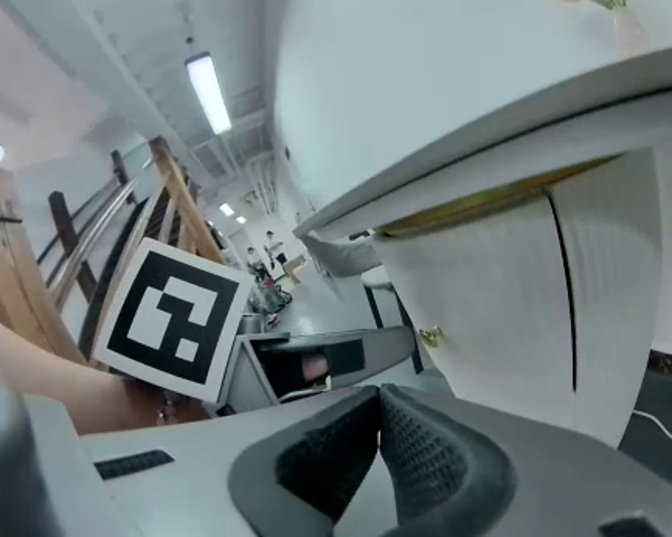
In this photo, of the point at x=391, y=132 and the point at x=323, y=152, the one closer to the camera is the point at x=391, y=132.
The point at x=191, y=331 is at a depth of 10.9 centimeters.
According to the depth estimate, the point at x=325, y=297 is 296.5 centimeters from the camera.
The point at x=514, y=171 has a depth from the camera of 7.9 centimeters.
